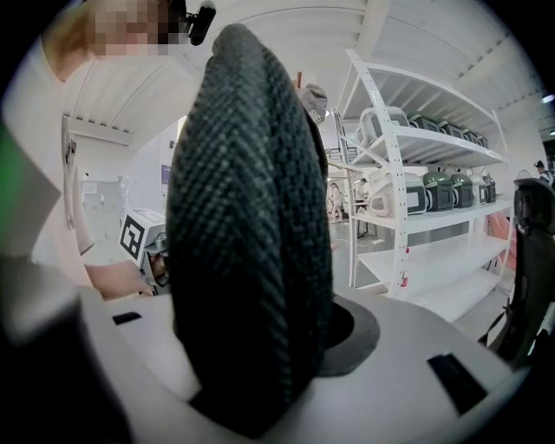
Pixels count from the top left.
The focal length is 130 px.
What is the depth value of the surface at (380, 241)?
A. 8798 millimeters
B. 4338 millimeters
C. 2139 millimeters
C
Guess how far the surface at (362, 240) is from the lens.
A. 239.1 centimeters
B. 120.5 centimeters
A
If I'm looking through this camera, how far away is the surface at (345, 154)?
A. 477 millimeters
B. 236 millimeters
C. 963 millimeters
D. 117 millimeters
C
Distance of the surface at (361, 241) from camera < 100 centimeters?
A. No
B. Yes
A
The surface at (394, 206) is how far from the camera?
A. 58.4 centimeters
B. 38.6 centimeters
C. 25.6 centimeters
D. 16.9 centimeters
A
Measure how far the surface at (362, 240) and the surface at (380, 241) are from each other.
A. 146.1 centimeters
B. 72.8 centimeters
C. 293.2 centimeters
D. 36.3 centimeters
D
